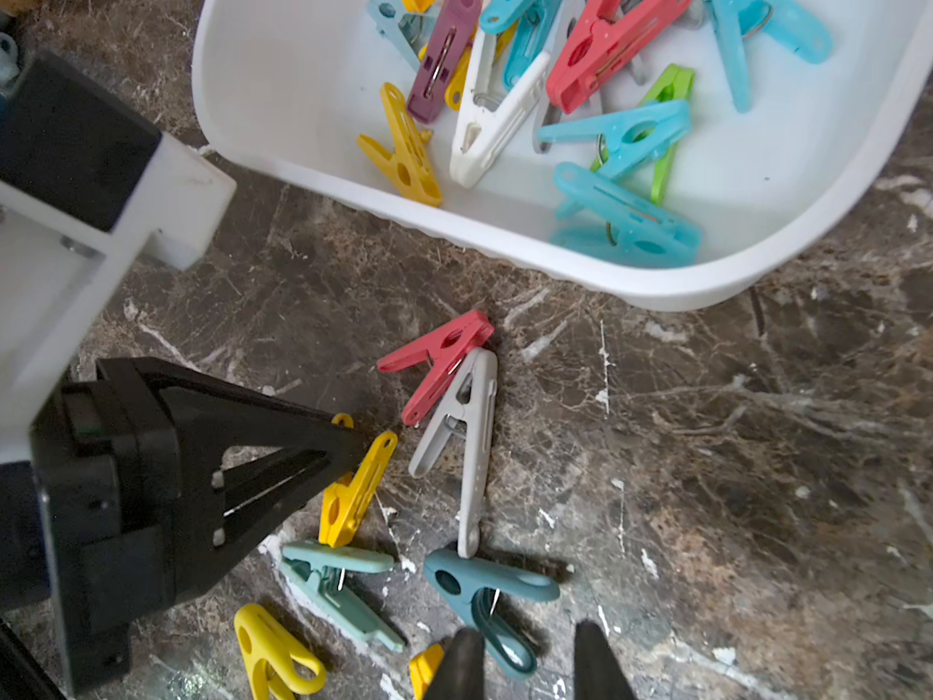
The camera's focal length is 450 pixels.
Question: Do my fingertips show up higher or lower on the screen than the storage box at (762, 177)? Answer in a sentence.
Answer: The fingertips are lower in the image.

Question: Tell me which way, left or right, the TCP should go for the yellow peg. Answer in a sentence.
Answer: I'm going with left.

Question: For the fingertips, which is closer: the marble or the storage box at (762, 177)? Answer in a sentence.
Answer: Closest is the marble.

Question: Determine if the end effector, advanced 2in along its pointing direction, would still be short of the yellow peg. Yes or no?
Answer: Yes.

